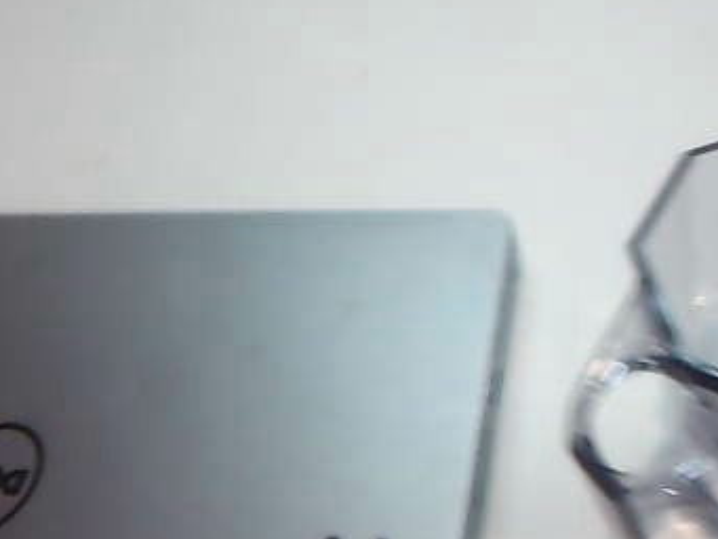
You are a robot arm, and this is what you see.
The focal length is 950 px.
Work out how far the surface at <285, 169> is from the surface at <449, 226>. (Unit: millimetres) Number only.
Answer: 102
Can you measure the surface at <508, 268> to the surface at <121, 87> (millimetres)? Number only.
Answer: 252
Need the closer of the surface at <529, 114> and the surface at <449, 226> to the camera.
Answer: surface at <449, 226>
